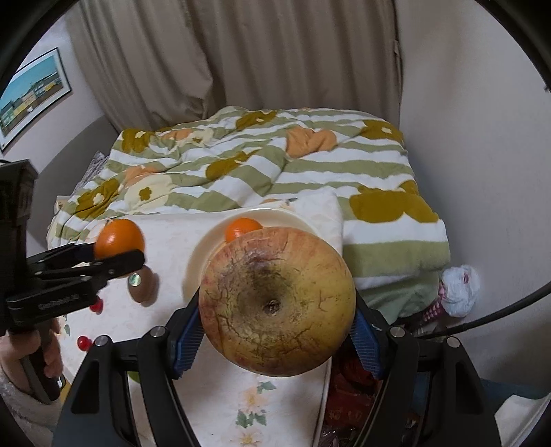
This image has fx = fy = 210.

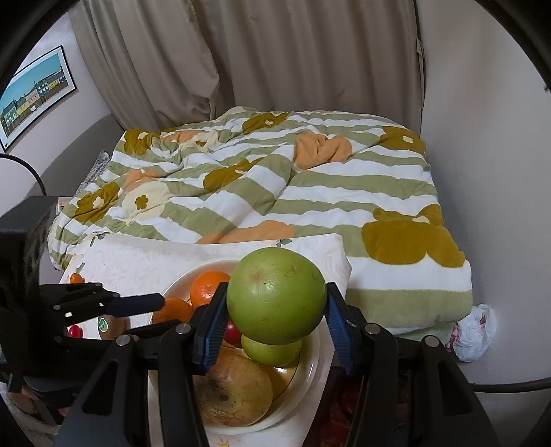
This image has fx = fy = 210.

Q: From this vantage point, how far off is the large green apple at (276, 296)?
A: around 9 centimeters
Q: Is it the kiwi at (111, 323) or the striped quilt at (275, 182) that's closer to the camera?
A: the kiwi
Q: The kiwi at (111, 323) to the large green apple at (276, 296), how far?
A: around 29 centimeters
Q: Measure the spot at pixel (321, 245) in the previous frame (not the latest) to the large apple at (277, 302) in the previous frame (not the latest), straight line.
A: around 3 centimeters
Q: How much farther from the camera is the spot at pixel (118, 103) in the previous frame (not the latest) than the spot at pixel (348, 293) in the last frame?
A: 71 centimeters
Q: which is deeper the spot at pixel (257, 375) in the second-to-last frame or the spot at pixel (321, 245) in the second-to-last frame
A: the spot at pixel (257, 375) in the second-to-last frame
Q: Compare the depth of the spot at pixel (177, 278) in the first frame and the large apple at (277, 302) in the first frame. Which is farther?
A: the spot at pixel (177, 278) in the first frame
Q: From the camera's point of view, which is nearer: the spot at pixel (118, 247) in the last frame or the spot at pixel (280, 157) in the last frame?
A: the spot at pixel (118, 247) in the last frame
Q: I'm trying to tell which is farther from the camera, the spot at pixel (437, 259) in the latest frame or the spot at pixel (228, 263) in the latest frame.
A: the spot at pixel (437, 259) in the latest frame
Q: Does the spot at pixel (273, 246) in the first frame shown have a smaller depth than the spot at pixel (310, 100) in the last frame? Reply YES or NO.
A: YES
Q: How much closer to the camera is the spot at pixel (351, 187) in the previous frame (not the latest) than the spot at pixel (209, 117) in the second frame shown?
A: 64 centimeters
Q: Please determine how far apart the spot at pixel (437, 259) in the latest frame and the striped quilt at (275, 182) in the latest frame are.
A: around 49 centimeters
